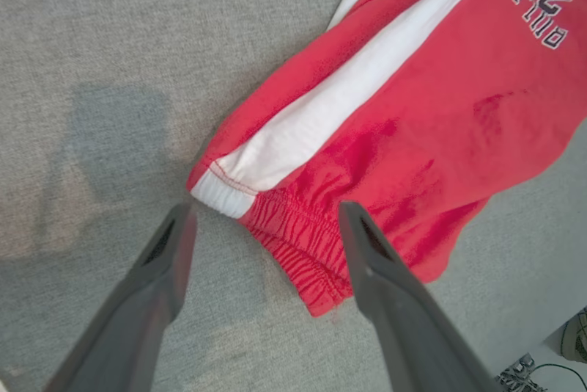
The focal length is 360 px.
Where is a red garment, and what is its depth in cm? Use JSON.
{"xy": [430, 95], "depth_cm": 20.1}
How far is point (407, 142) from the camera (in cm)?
19.2
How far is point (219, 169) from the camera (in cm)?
14.5
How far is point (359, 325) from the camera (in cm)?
21.6
